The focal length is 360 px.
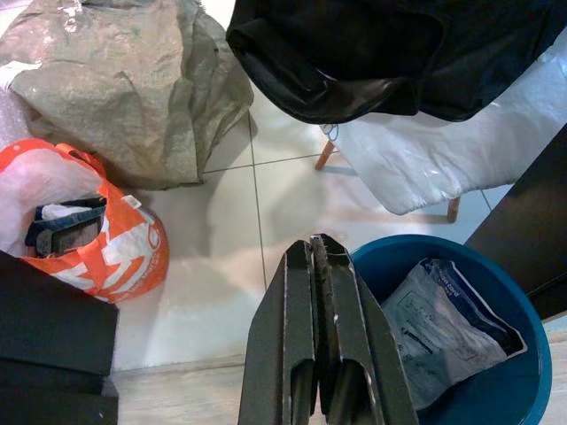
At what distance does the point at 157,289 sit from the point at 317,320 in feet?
2.83

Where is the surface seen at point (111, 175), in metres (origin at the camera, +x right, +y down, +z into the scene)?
(-0.395, -0.083, 0.809)

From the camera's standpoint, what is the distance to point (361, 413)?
0.212 ft

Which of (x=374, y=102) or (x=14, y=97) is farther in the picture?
(x=14, y=97)

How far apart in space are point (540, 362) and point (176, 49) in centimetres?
81.3

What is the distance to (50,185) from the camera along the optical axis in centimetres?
77.2

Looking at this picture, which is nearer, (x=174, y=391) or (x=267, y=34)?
(x=267, y=34)

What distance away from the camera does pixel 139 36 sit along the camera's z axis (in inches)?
32.29

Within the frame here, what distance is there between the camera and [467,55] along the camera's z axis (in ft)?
1.43

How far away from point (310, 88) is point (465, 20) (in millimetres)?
224

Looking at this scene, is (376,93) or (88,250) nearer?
(376,93)

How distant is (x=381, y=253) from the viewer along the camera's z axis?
569mm

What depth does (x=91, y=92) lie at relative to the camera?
0.69 meters

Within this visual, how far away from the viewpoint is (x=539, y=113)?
1.698 ft

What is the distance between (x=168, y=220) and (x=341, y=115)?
0.62 m

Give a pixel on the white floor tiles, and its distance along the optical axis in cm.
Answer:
(266, 221), 92.2 cm

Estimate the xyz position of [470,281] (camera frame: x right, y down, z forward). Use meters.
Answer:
(0.282, 0.105, 0.549)

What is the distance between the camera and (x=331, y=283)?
0.255 ft
